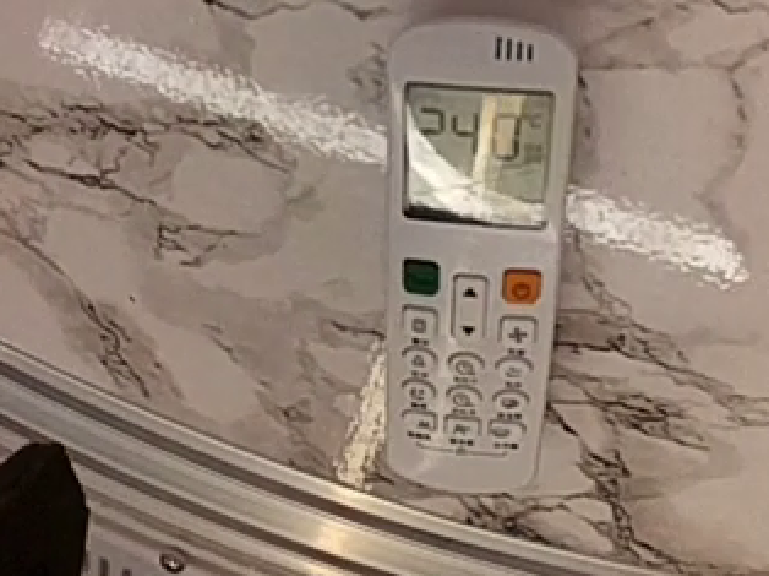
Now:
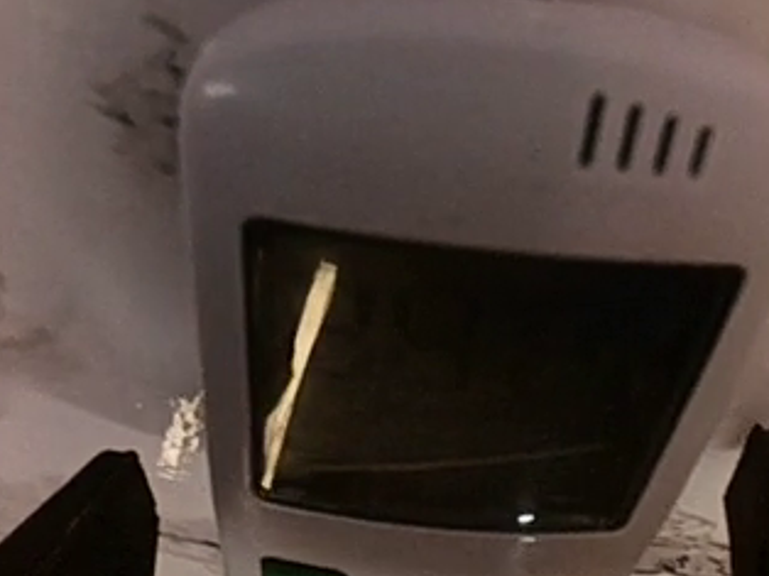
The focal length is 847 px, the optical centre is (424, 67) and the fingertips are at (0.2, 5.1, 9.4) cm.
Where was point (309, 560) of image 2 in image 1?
[423, 257]
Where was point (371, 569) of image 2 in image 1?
[448, 259]
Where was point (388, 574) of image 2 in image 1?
[455, 262]
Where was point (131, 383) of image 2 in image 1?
[347, 213]
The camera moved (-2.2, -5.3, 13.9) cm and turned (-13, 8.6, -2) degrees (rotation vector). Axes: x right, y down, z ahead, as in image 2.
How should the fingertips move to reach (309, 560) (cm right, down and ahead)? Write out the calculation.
Match in image 1: (423, 257)
Lens distortion: too large to triangulate
Estimated depth ≈ 7.7 cm
Right of the camera ≈ -1.2 cm
Down from the camera ≈ 5.1 cm
From the fingertips = (right, down, depth) - fingertips = (-1.2, 5.1, 7.7) - (0.2, 5.1, 9.4) = (-1.4, 0.0, -1.7) cm
Between the fingers? yes
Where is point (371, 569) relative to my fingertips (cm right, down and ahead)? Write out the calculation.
Match in image 1: (448, 259)
Lens distortion: too large to triangulate
Estimated depth ≈ 7.7 cm
Right of the camera ≈ -0.6 cm
Down from the camera ≈ 5.2 cm
From the fingertips = (right, down, depth) - fingertips = (-0.6, 5.2, 7.7) - (0.2, 5.1, 9.4) = (-0.8, 0.1, -1.7) cm
Between the fingers? yes
